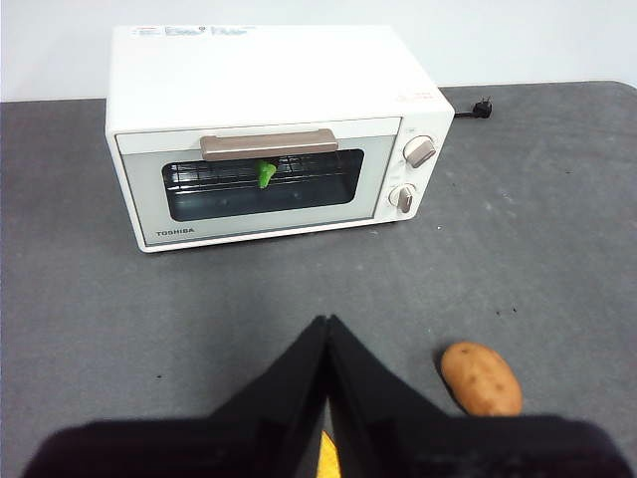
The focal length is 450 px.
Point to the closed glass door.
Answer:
[261,190]

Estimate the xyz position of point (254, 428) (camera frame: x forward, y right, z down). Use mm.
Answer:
(56, -9, 23)

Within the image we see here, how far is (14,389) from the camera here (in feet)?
1.474

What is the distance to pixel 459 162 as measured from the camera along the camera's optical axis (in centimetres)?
78.2

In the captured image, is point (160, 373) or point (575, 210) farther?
point (575, 210)

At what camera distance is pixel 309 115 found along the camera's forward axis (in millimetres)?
458

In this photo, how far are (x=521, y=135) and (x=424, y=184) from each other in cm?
38.9

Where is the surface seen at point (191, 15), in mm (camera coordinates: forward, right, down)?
(723, -214, -357)

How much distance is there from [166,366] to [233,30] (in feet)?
1.323

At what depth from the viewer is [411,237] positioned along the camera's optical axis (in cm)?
65.1

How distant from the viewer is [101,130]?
0.722 meters

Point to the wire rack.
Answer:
(214, 176)

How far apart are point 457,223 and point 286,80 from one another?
34.0 cm

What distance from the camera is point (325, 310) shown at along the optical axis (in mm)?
554

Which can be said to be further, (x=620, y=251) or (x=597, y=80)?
(x=597, y=80)

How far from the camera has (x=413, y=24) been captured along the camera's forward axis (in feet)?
2.730

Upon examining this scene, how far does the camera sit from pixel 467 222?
0.686 metres

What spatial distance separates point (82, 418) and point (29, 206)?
315 mm

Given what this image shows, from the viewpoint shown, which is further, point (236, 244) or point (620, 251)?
point (620, 251)
